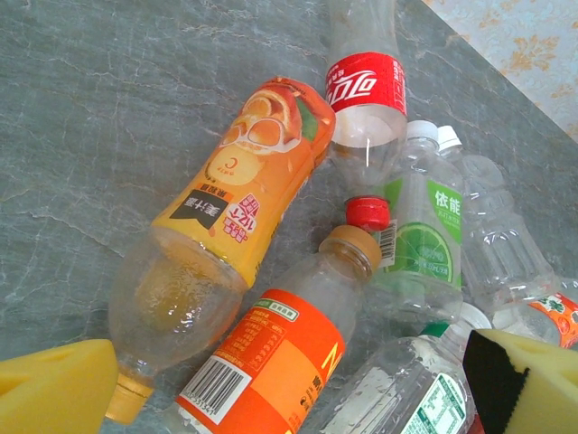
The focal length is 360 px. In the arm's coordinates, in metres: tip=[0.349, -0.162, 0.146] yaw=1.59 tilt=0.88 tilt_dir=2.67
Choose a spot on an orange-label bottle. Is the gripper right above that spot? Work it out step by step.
Orange-label bottle: at (259, 384)
Where the gripper would land: (203, 340)
Error right in the picture: about 0.025 m
Error up in the picture: about -0.019 m
Picture right, in the arm's axes = (cos(yaw), sin(yaw)) = (cos(1.59), sin(1.59)) = (-0.019, 1.000)
Picture up, in the arm's axes = (-sin(yaw), cos(yaw)) = (-1.000, -0.019)
Move = error right * picture right + error up * picture up = 0.025 * (-0.019, 1.000) + (-0.019) * (-1.000, -0.019) = (0.019, 0.025) m
Target = tip + move = (0.349, -0.162) + (0.019, 0.025) = (0.368, -0.137) m
Distance to move = sqrt(0.019^2 + 0.025^2) = 0.031 m
Lined up (within 0.02 m)? 0.031 >= 0.02, so no
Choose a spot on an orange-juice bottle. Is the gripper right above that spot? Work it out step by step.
Orange-juice bottle: at (181, 284)
Where the gripper would land: (203, 340)
Error right in the picture: about -0.014 m
Error up in the picture: about 0.024 m
Picture right, in the arm's axes = (cos(yaw), sin(yaw)) = (cos(1.59), sin(1.59)) = (-0.019, 1.000)
Picture up, in the arm's axes = (-sin(yaw), cos(yaw)) = (-1.000, -0.019)
Move = error right * picture right + error up * picture up = -0.014 * (-0.019, 1.000) + 0.024 * (-1.000, -0.019) = (-0.024, -0.014) m
Target = tip + move = (0.349, -0.162) + (-0.024, -0.014) = (0.325, -0.176) m
Distance to move = sqrt((-0.024)^2 + (-0.014)^2) = 0.028 m
Lined up (within 0.02 m)? 0.028 >= 0.02, so no
